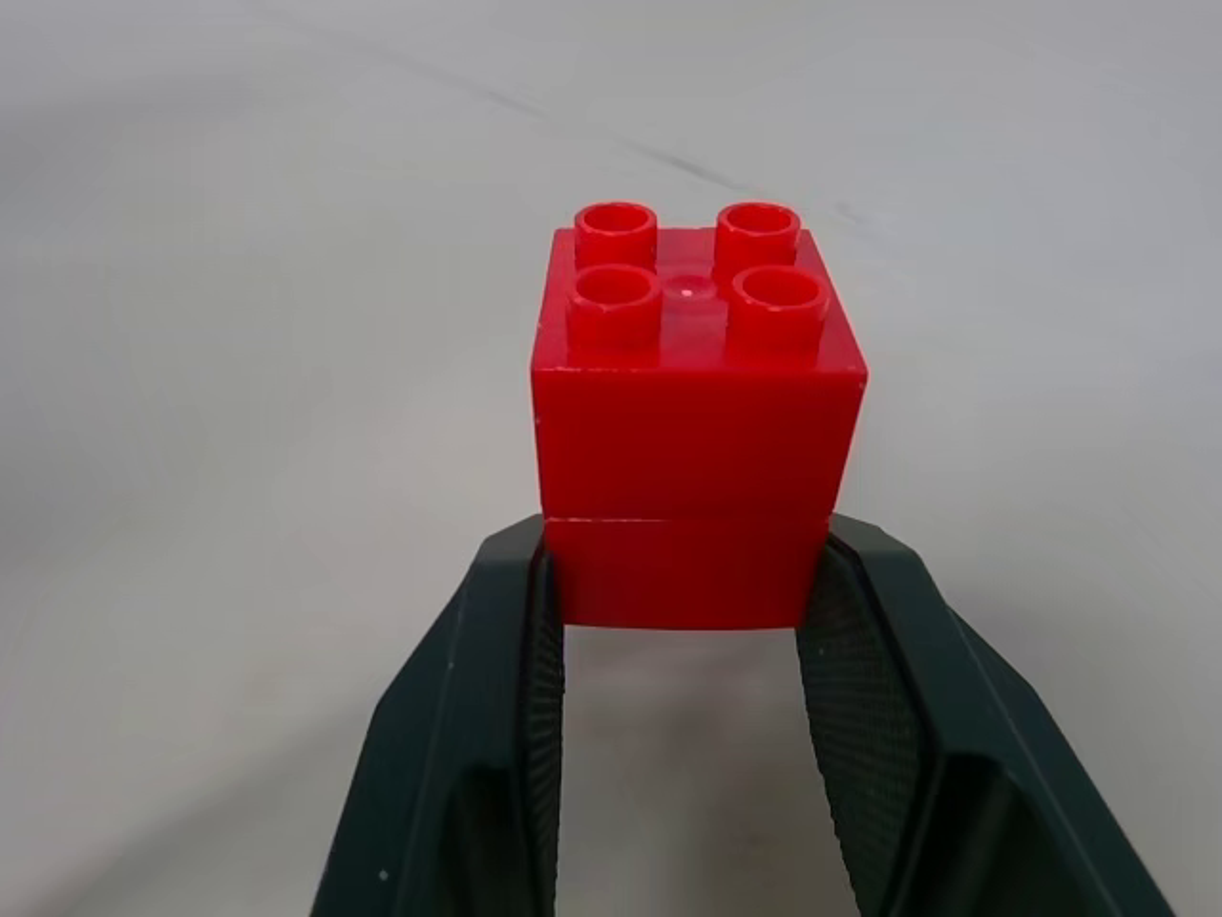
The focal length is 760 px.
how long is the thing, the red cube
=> 4.8 centimeters.
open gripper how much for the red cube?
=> 3.1 centimeters.
